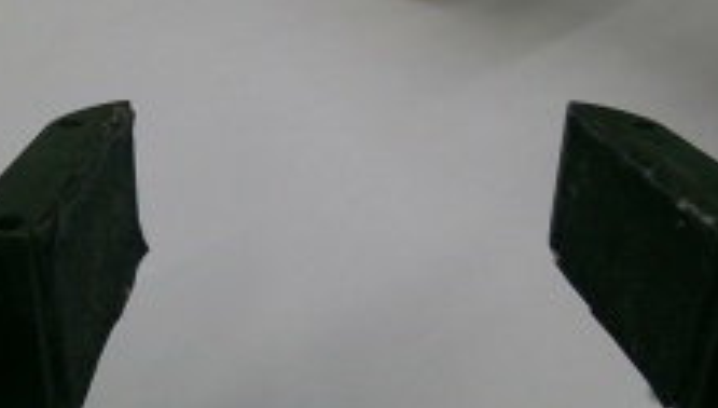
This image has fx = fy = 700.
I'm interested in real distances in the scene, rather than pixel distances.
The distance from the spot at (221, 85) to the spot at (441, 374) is 13 cm.
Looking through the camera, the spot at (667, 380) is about 9 cm away.
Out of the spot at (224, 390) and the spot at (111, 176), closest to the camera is the spot at (111, 176).
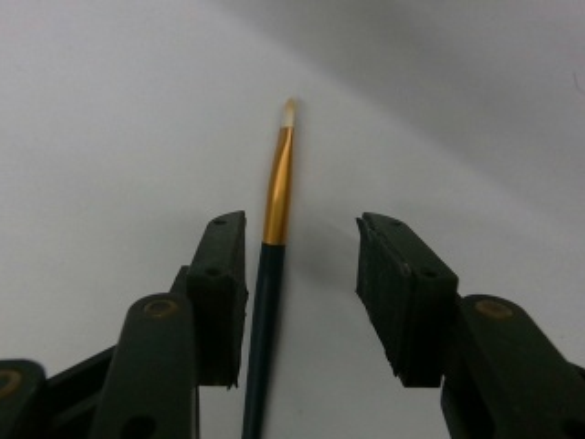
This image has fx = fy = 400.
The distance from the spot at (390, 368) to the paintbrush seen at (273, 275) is 5 cm.
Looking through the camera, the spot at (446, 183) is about 12 cm away.
